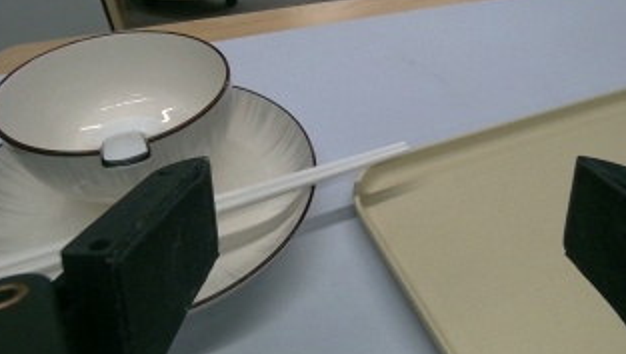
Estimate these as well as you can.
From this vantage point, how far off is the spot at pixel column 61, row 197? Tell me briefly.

The depth is 263 millimetres.

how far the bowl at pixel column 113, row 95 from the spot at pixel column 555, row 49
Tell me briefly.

I'd say 395 millimetres.

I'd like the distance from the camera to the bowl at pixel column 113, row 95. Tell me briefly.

The bowl at pixel column 113, row 95 sits about 272 millimetres away.

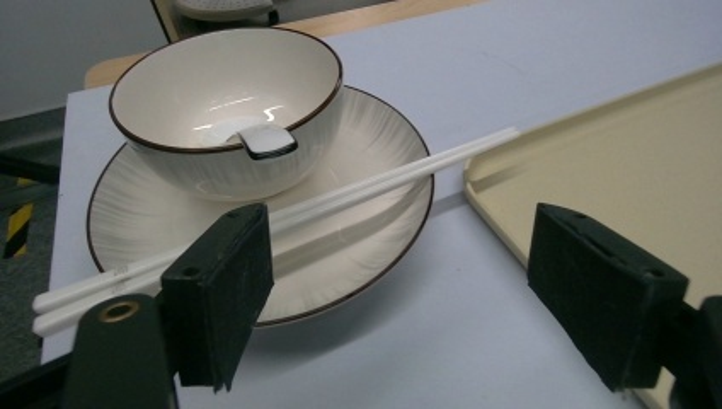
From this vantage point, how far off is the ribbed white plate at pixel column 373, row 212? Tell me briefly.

The depth is 213 millimetres.

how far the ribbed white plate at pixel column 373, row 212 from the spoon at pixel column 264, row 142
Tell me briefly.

I'd say 95 millimetres.

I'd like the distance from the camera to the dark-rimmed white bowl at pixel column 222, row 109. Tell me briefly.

The dark-rimmed white bowl at pixel column 222, row 109 sits about 229 millimetres away.

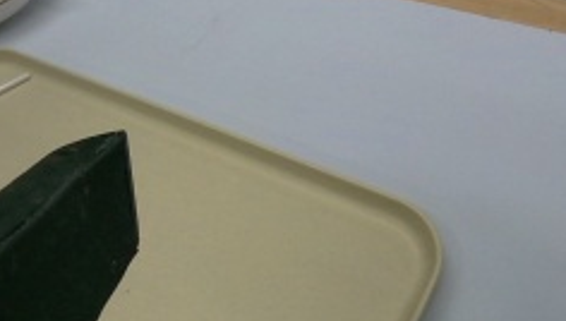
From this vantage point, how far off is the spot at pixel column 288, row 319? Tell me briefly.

The depth is 233 millimetres.

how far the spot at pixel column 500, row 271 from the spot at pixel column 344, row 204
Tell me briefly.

I'd say 82 millimetres.

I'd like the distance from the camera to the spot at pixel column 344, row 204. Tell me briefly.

The spot at pixel column 344, row 204 sits about 272 millimetres away.

